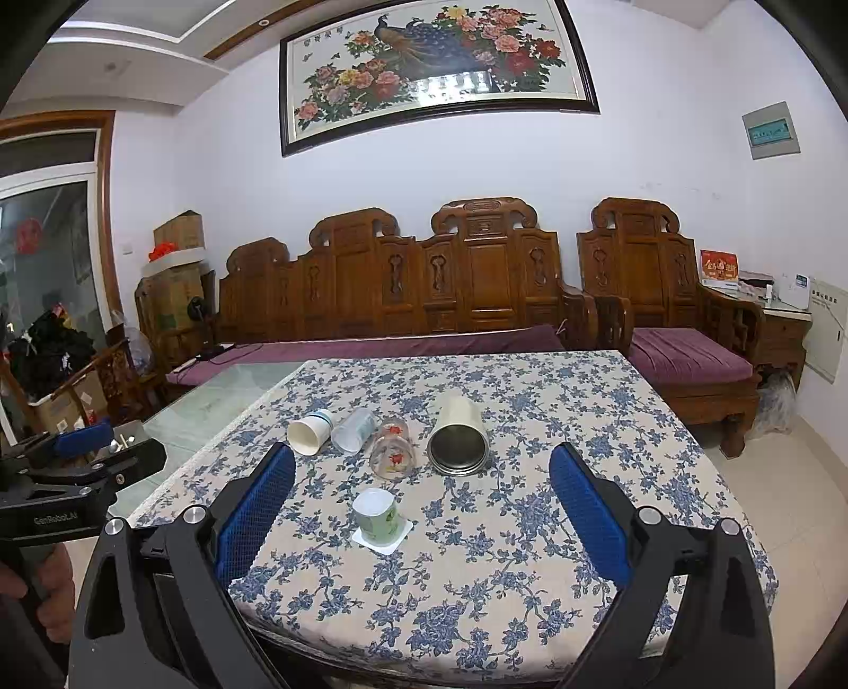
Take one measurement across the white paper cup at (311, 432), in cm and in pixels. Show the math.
True size ≈ 6.3 cm
Edges: (304, 417), (320, 449)
Size in the image = √((320 - 304)² + (449 - 417)²) = 36 px
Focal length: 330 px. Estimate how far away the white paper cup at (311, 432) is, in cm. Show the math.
Depth = focal length · true size / size in the image = 330 · 6.3 / 36 = 57.8 cm
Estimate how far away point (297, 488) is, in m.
0.470
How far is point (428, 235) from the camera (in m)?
1.595
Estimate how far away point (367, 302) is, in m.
1.690
